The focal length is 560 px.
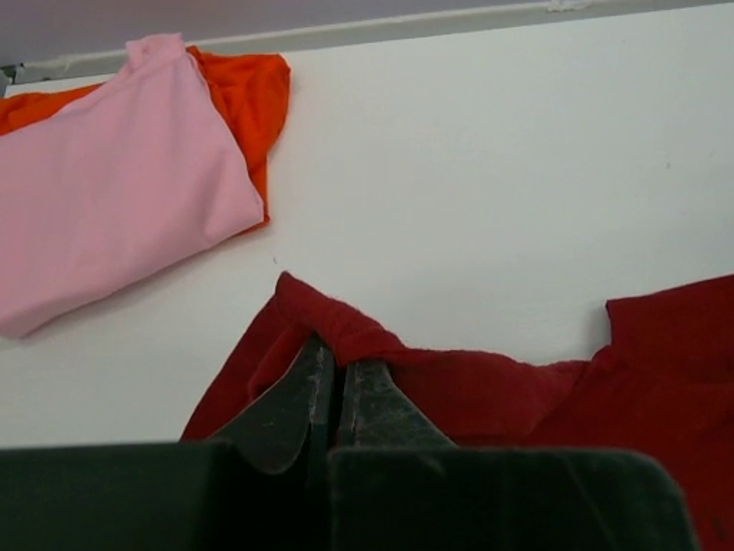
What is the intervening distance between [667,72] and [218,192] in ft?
1.470

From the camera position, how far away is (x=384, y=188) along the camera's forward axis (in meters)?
0.511

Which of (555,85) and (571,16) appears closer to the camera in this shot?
(555,85)

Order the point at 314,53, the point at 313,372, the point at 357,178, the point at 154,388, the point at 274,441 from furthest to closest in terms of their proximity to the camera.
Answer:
the point at 314,53, the point at 357,178, the point at 154,388, the point at 313,372, the point at 274,441

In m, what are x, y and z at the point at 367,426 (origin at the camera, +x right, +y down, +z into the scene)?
(0.000, 0.023, 0.084)

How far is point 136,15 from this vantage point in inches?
23.00

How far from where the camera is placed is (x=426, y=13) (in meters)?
0.613

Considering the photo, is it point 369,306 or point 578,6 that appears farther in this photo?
point 578,6

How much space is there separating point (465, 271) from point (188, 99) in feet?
0.895

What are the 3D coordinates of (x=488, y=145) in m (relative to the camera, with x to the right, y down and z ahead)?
(0.113, -0.121, 0.524)

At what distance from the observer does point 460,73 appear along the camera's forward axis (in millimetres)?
562

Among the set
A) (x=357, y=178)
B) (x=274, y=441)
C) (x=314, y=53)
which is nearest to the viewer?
(x=274, y=441)

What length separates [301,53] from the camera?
0.585m

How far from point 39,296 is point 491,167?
39.5 cm

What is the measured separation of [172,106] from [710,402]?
476 millimetres

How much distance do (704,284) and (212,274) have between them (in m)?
0.407

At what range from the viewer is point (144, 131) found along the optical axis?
473 millimetres

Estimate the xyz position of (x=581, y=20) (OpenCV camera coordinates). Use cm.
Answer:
(22.4, -26.6, 58.5)

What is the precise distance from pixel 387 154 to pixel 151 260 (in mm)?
230

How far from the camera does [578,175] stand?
0.506 meters

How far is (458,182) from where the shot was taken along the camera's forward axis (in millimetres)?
509

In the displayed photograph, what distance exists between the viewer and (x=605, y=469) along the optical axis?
3.3 cm

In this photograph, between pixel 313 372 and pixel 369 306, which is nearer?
pixel 313 372
